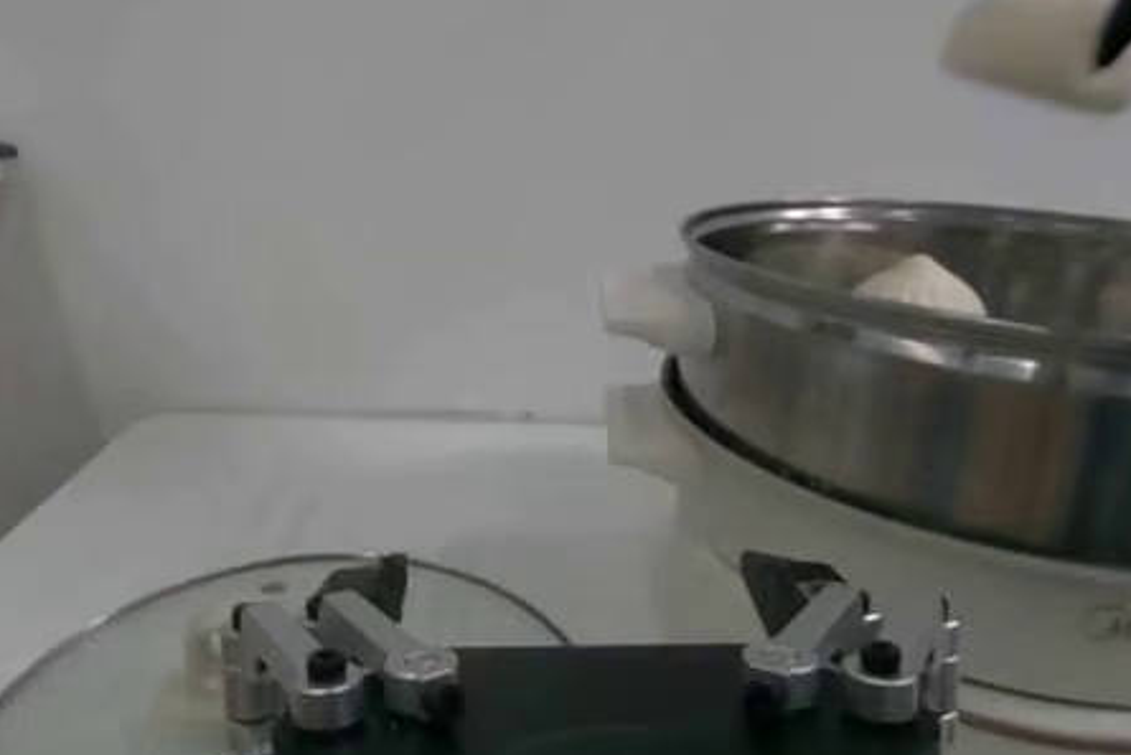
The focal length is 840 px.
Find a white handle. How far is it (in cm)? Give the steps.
Location: (654, 308)
Edges: (601, 310), (710, 310)
Span in pixels = 710 - 601 = 109 px
Real span ≈ 4.5 cm
Distance = focal length × real span / span in pixels = 840 × 4.5 / 109 = 34.7 cm
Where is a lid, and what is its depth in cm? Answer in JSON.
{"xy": [100, 723], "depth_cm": 38.1}
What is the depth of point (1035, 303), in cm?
45.7
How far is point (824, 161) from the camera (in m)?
0.655
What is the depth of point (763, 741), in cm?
14.4
